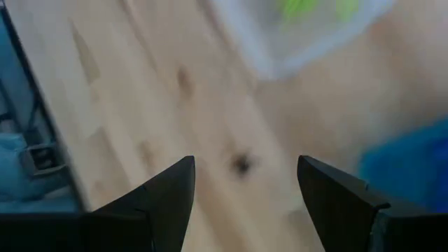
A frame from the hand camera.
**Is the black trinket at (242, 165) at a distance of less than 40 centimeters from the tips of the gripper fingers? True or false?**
true

